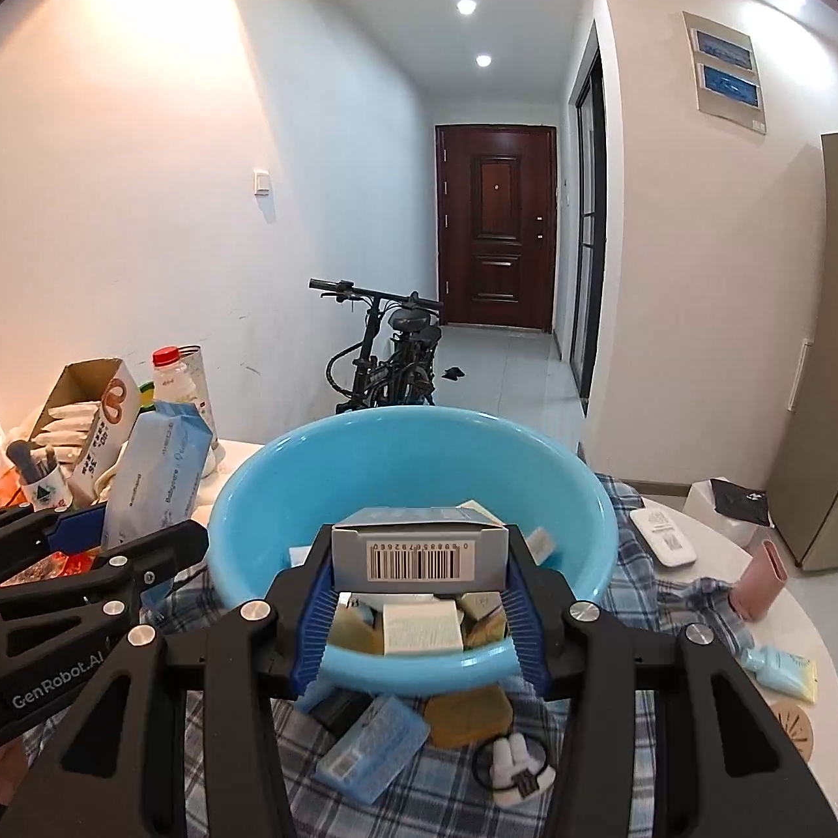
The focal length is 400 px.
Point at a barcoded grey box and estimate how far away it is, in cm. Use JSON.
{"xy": [384, 550], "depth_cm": 10.0}
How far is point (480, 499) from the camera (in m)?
0.40
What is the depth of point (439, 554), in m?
0.10
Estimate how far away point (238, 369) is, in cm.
125.7
